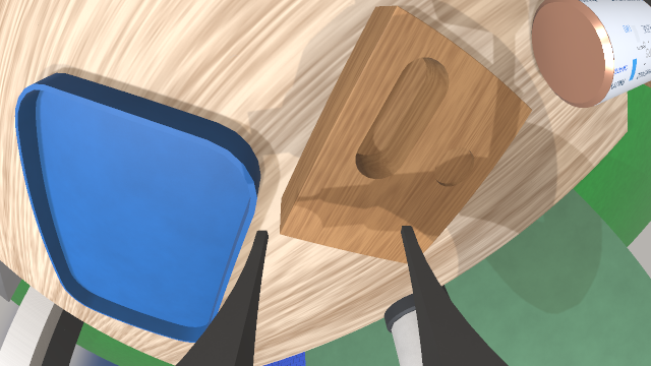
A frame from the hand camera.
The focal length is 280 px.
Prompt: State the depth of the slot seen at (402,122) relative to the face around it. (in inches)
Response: 1.1

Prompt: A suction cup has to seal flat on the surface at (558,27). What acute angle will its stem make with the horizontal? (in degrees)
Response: 0

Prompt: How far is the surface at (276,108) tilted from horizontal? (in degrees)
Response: 0

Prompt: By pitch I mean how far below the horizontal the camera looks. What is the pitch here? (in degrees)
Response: 55

